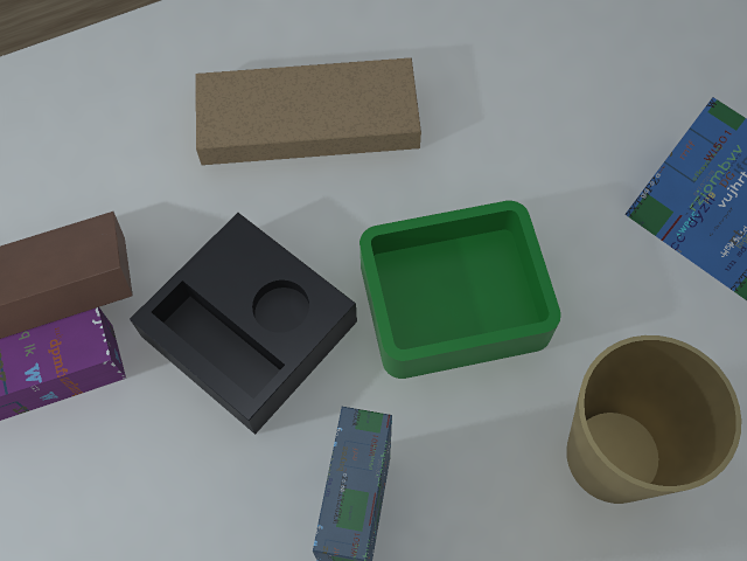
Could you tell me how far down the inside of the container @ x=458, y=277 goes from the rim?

2.9cm

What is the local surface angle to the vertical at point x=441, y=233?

0 degrees

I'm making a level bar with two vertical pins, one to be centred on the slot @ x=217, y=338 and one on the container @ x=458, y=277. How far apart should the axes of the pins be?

16.8cm

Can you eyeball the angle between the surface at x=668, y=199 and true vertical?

53 degrees

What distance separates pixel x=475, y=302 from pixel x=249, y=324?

16.0cm

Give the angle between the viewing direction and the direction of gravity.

24 degrees

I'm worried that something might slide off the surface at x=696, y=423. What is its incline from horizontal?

83 degrees

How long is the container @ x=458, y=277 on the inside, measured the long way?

10.6cm

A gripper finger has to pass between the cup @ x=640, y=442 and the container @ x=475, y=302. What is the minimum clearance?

5.0cm

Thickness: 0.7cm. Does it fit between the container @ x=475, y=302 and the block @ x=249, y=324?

Yes

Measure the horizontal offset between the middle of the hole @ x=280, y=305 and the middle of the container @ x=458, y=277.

12.2cm

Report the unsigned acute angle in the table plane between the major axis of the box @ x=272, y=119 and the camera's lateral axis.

5 degrees

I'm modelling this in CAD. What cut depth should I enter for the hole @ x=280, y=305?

1.3cm

